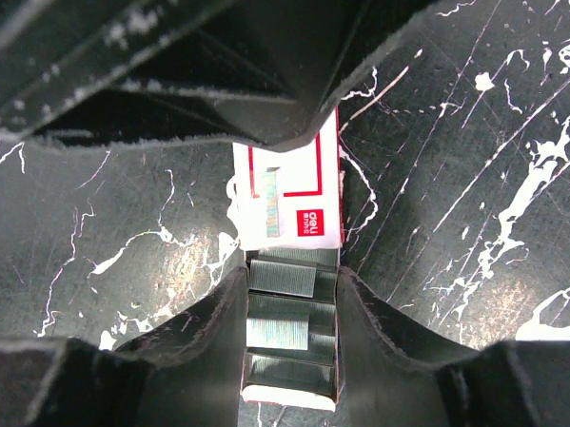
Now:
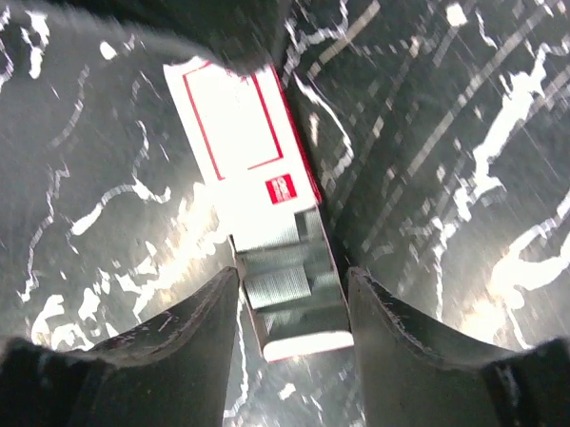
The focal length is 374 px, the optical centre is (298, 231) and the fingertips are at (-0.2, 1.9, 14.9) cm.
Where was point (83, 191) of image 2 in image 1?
[107, 233]
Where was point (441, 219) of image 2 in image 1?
[462, 275]
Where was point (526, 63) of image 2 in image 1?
[552, 132]
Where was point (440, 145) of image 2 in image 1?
[464, 205]
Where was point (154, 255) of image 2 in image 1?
[173, 298]
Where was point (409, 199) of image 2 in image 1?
[431, 255]
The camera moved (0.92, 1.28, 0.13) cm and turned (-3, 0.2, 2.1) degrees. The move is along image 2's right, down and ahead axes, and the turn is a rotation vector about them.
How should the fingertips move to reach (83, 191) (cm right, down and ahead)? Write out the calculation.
In image 1: (107, 233)
Lens distortion: small
Without the rotation = (107, 233) rotated by (3, -0.2, -2.1) degrees = (105, 220)
Disparity in y = 220 - 191 = 29 px
Pixels from centre = 220 - 231 = -11 px
Depth = (focal length * move down - pixels from centre * move ahead) / disparity = (374 * 1.28 - (-11) * 0.13) / 29 = (478.72 - (-1.43)) / 29 = 480.15 / 29 = 16.6 cm
Right of the camera ≈ -9.7 cm
Down from the camera ≈ -1.8 cm
From the fingertips = (right, down, depth) - fingertips = (-9.7, -1.8, 16.6) - (-0.2, 1.9, 14.9) = (-9.5, -3.7, 1.7) cm
Between the fingers? no
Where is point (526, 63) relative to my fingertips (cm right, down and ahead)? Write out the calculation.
In image 1: (552, 132)
Lens distortion: small
Without the rotation = (552, 132) rotated by (3, -0.2, -2.1) degrees = (550, 102)
Disparity in y = 102 - 63 = 39 px
Pixels from centre = 102 - 231 = -129 px
Depth = (focal length * move down - pixels from centre * move ahead) / disparity = (374 * 1.28 - (-129) * 0.13) / 39 = (478.72 - (-16.77)) / 39 = 495.49 / 39 = 12.7 cm
Right of the camera ≈ 7.9 cm
Down from the camera ≈ -5.8 cm
From the fingertips = (right, down, depth) - fingertips = (7.9, -5.8, 12.7) - (-0.2, 1.9, 14.9) = (8.1, -7.7, -2.2) cm
Between the fingers? no
